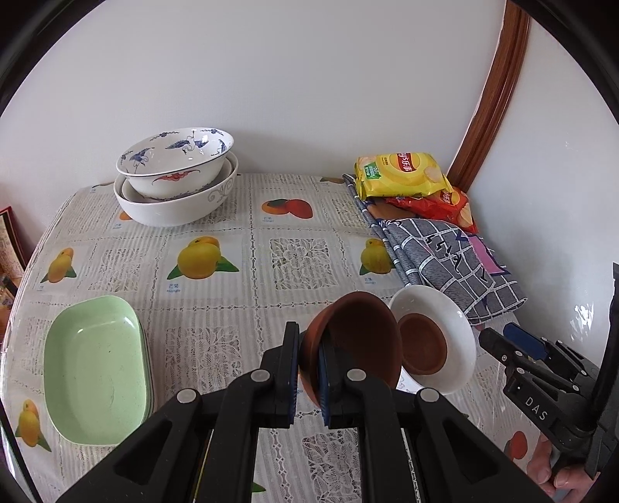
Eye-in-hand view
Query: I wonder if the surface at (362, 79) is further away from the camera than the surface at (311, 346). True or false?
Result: True
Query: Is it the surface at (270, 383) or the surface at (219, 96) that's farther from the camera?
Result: surface at (219, 96)
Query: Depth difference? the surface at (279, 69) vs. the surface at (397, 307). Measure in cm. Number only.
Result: 7.7
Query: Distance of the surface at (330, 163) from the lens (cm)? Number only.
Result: 47.3
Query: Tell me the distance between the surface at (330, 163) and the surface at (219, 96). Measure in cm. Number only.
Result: 26.8
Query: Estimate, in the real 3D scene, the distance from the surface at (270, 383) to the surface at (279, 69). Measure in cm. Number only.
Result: 45.1
